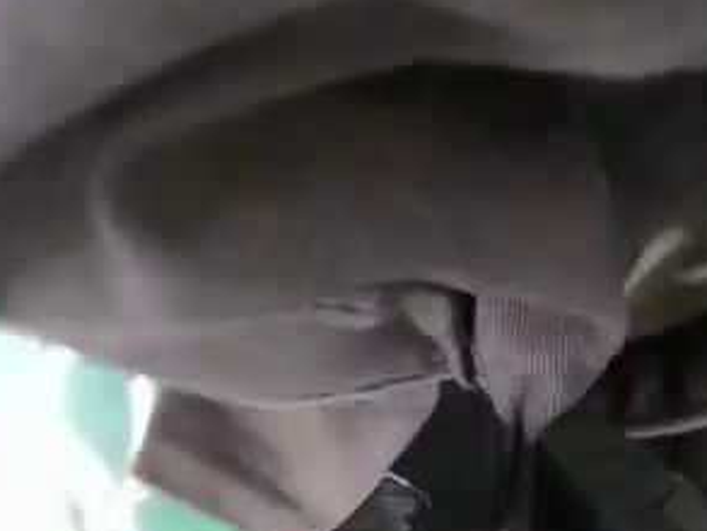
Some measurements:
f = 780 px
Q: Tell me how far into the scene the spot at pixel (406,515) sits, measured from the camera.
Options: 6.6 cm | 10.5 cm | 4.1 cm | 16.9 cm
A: 6.6 cm
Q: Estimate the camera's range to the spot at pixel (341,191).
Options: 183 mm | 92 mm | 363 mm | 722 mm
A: 92 mm
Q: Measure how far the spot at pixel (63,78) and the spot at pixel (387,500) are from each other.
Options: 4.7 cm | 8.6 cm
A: 4.7 cm
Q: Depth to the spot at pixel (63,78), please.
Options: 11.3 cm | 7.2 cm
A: 7.2 cm
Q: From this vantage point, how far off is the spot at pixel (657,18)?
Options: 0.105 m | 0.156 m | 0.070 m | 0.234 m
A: 0.070 m
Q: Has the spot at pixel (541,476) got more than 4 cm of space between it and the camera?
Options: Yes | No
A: Yes
